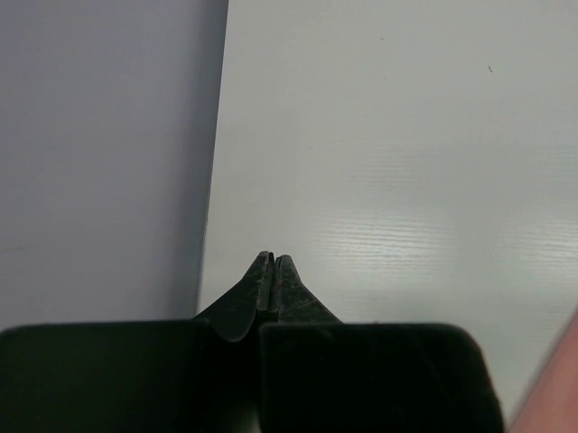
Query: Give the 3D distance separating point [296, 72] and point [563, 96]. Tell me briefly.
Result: It comes to 24.8 centimeters.
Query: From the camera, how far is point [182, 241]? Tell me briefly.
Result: That's 40.0 centimeters.
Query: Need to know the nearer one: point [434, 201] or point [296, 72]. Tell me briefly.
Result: Point [434, 201] is nearer the lens.
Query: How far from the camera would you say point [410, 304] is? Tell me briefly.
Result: 31.0 centimeters.
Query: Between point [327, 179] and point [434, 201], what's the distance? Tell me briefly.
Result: I'd say 10.3 centimeters.
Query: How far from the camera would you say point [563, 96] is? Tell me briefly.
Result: Somewhere near 29.7 centimeters.
